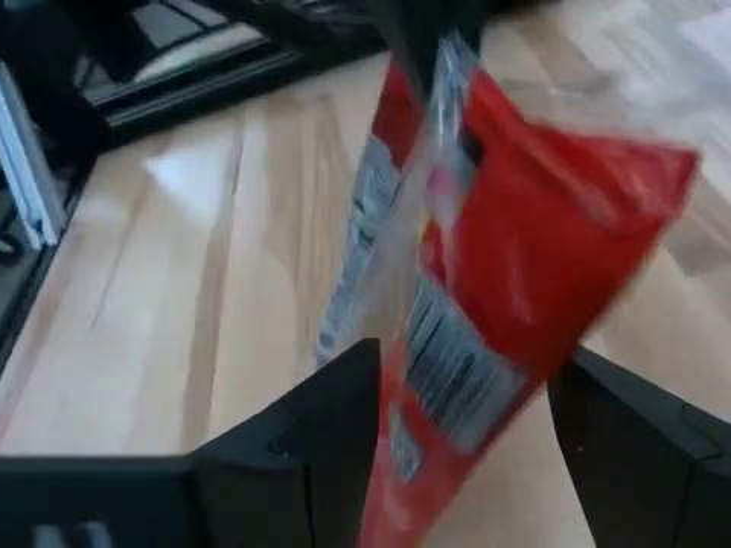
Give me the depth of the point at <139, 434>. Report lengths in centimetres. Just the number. 24.2
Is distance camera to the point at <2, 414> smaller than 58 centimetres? yes
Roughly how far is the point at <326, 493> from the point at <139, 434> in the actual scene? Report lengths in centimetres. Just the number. 20.9
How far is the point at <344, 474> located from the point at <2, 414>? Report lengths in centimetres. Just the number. 28.8
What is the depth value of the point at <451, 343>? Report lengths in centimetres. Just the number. 9.3
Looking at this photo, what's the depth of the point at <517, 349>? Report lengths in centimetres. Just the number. 8.6
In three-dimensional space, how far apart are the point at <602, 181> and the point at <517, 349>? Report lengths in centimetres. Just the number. 3.2
